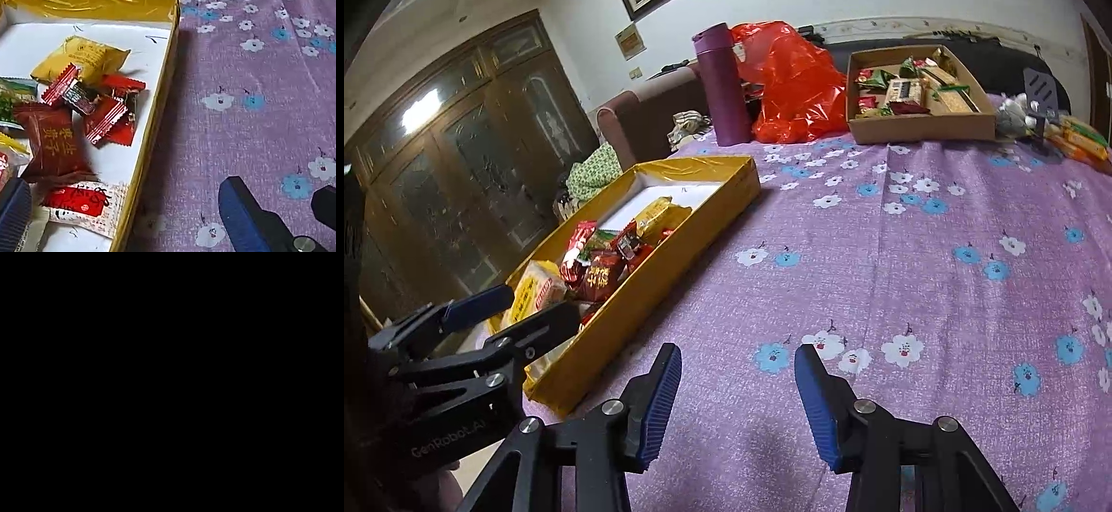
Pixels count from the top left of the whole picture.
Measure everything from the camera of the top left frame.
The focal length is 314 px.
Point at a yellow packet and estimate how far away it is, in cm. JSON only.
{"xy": [84, 59], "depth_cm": 26.3}
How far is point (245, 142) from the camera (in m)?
0.225
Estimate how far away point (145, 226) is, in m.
0.186
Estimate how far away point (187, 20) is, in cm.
35.6
